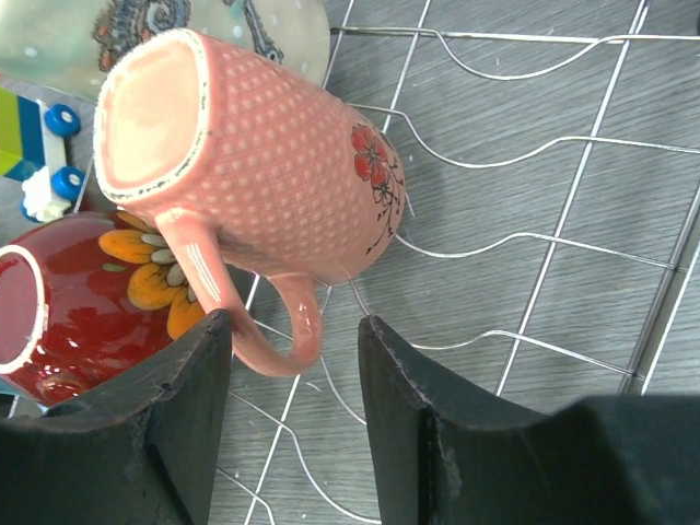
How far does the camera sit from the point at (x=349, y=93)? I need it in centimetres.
28 centimetres
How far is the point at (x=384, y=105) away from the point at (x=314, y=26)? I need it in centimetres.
7 centimetres
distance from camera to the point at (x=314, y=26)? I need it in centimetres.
22 centimetres
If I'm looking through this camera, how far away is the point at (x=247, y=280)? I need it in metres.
0.30 metres
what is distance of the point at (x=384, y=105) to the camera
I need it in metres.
0.27 metres
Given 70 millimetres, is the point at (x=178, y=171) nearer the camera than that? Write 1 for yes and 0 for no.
0
